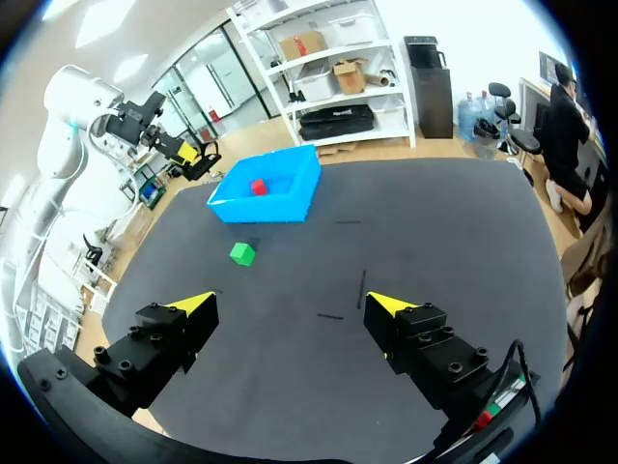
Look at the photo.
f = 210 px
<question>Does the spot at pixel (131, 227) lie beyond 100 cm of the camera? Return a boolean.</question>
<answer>true</answer>
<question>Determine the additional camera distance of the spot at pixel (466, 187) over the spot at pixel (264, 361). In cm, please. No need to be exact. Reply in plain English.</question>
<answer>My estimate is 5 cm.</answer>
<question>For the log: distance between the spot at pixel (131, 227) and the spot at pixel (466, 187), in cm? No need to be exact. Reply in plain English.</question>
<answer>I get 377 cm.</answer>
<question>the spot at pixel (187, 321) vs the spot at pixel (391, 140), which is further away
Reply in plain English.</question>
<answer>The spot at pixel (391, 140) is the more distant one.</answer>
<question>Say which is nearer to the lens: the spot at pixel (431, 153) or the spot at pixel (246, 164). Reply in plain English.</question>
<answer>Pretty sure it's the spot at pixel (246, 164).</answer>
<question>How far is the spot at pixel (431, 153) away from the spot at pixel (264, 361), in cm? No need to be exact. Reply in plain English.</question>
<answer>The distance is about 179 cm.</answer>
